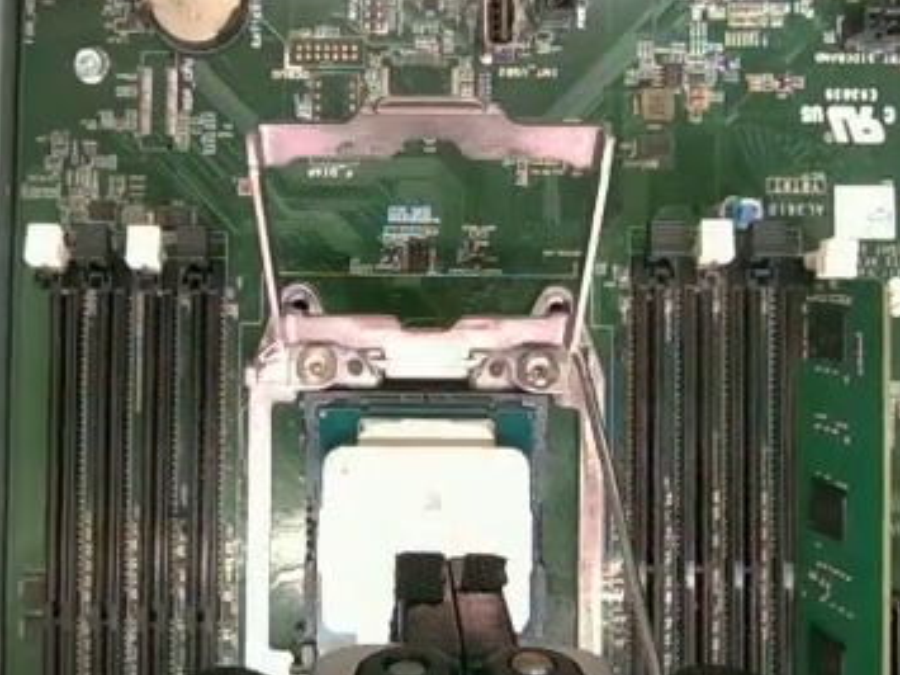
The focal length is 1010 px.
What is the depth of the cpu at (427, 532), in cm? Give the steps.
Actual size: about 4.5 cm
Edge pixels: (315, 532), (533, 532)
Size in the image = 533 - 315 = 218 px
Distance = focal length * actual size / size in the image = 1010 * 4.5 / 218 = 20.8 cm
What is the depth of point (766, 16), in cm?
21.9
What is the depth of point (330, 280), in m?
0.22
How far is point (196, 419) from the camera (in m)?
0.21
